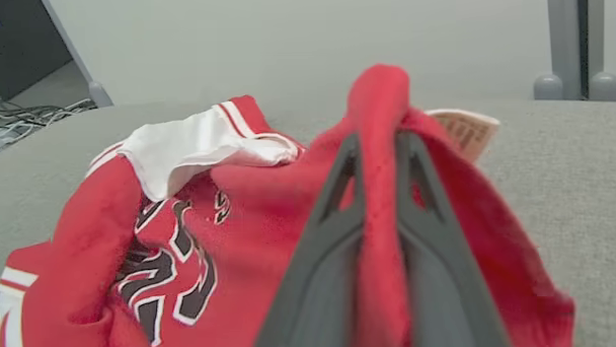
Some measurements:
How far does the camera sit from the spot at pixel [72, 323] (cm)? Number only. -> 24.3
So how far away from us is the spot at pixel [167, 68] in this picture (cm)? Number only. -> 98.7
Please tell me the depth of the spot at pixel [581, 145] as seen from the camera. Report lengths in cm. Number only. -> 29.5
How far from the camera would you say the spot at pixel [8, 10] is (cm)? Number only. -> 194.7
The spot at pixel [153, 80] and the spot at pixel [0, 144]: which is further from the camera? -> spot at pixel [0, 144]
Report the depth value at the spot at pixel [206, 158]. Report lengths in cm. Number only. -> 32.2
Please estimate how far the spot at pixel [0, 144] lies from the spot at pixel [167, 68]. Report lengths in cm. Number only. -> 94.1
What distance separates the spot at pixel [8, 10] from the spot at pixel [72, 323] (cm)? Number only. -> 208.7
